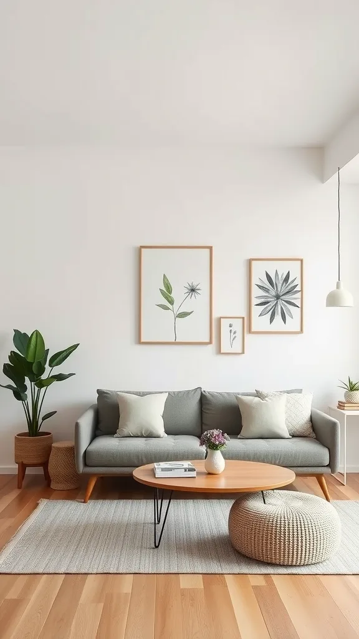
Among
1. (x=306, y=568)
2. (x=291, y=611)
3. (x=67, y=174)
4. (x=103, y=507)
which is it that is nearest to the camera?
(x=291, y=611)

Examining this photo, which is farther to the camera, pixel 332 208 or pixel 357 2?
pixel 332 208

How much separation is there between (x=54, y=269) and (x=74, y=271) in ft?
0.62

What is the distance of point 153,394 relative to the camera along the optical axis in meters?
5.02

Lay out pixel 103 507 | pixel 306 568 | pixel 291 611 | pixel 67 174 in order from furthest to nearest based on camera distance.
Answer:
pixel 67 174
pixel 103 507
pixel 306 568
pixel 291 611

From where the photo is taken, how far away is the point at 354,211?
5.47 metres

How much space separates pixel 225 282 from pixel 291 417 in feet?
4.67

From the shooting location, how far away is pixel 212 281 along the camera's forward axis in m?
5.40

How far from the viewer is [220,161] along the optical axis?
5473 millimetres

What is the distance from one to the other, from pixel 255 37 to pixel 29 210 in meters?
2.83

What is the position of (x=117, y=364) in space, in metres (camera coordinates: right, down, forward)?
(-0.59, 0.42, 5.36)

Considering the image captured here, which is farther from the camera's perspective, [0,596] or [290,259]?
[290,259]

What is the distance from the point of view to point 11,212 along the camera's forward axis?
5379 mm

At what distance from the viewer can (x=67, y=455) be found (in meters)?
4.73

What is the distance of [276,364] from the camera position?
17.8ft

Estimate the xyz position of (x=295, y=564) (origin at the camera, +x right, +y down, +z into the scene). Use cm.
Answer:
(65, 136, 315)

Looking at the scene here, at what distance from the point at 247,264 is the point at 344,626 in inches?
136

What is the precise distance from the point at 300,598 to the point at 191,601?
0.54 meters

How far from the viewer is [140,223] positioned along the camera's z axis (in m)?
5.41

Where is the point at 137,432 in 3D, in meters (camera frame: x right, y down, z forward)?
(-0.35, 0.94, 4.76)

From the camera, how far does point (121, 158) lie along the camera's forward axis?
17.8 ft

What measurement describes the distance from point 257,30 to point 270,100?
1.04 metres
